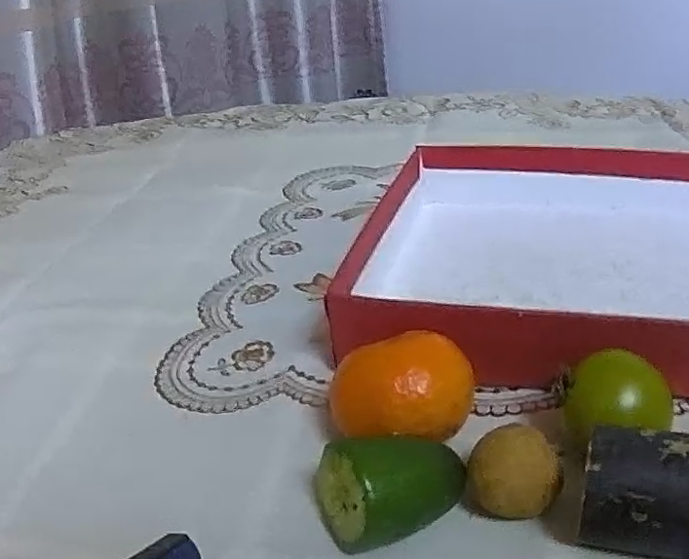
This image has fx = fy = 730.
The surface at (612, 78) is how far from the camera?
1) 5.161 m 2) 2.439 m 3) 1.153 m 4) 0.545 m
3
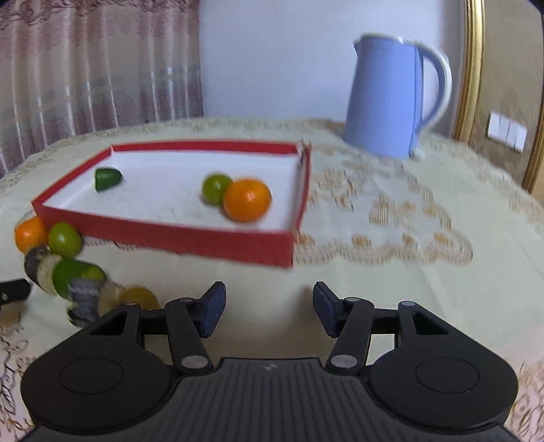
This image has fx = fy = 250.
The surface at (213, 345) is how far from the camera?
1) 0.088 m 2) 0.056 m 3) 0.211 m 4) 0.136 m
4
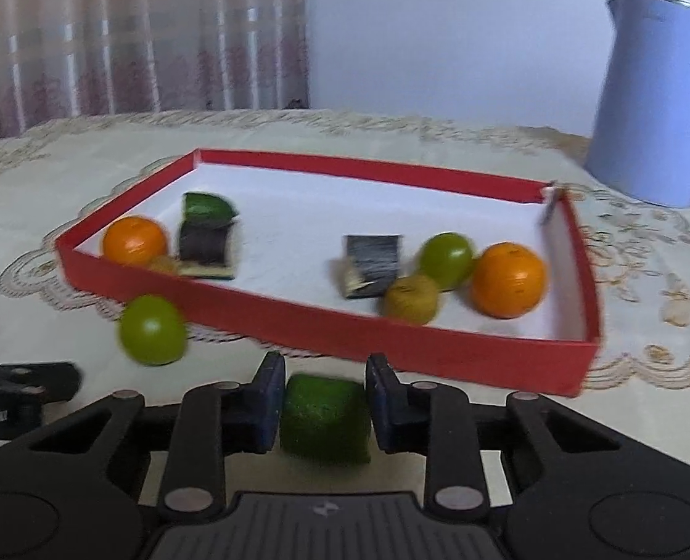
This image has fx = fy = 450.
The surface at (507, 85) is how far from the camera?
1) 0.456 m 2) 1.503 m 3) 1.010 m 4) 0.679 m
3
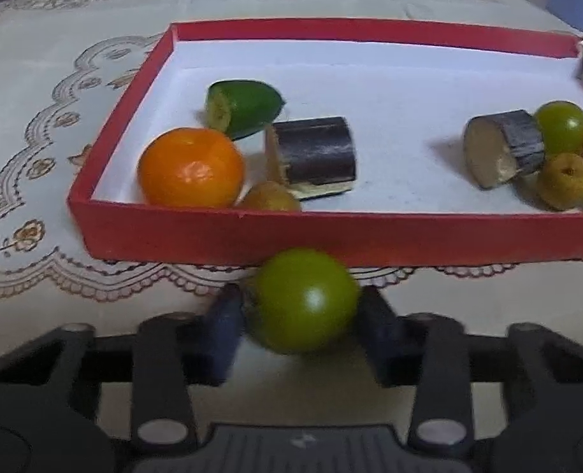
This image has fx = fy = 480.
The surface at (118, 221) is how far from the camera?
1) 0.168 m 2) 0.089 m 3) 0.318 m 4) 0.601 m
1
